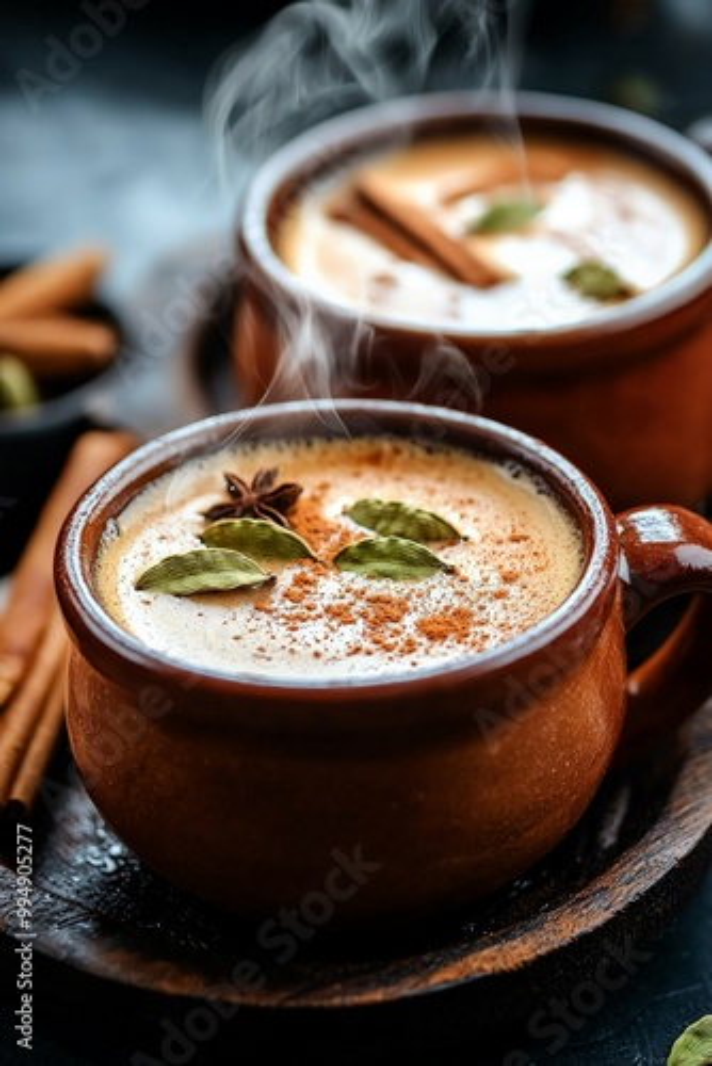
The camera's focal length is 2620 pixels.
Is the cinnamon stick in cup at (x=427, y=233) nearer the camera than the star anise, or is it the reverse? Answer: the star anise
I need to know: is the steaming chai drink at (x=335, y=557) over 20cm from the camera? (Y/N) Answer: Y
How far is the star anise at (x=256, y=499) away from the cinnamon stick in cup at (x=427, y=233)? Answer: 12cm
